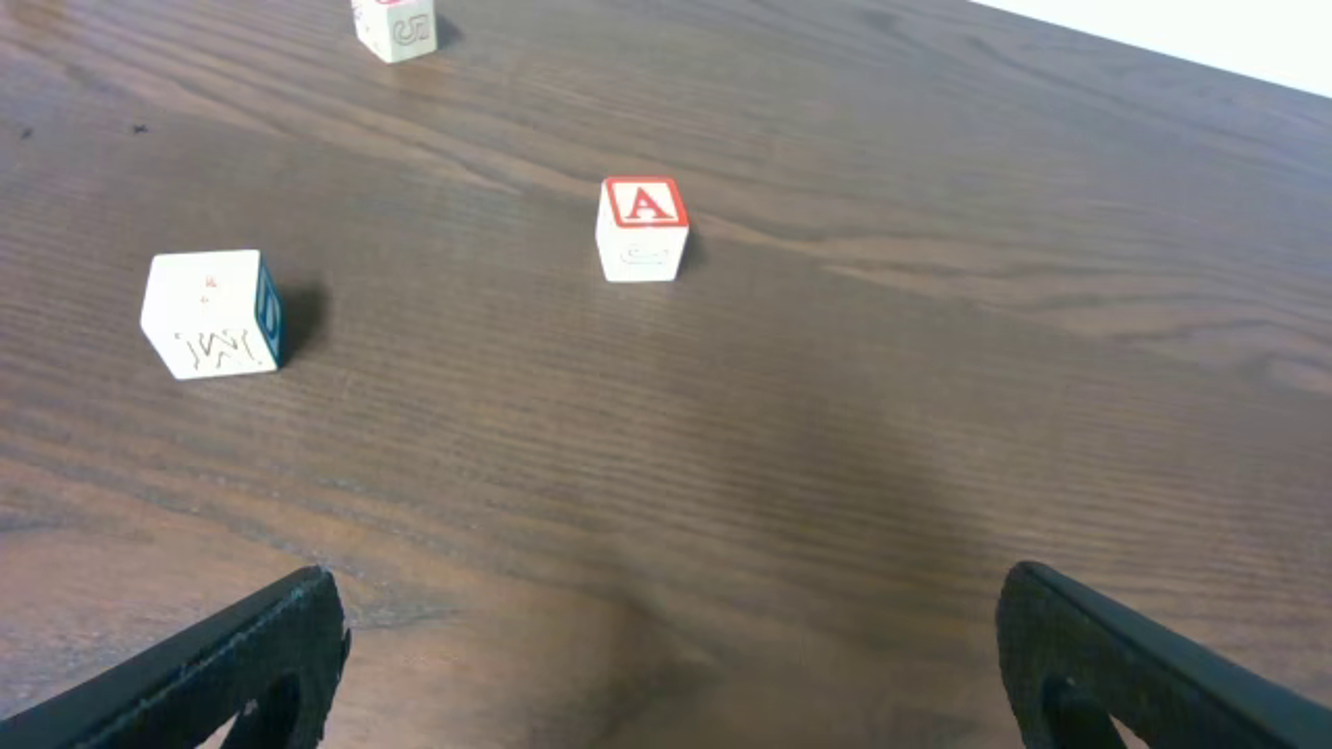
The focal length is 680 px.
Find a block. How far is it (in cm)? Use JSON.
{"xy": [211, 321], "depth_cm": 20.3}
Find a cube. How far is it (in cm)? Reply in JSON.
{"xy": [381, 30], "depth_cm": 32.7}
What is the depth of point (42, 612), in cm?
17.4
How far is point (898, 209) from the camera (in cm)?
34.2
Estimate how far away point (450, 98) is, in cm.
32.9
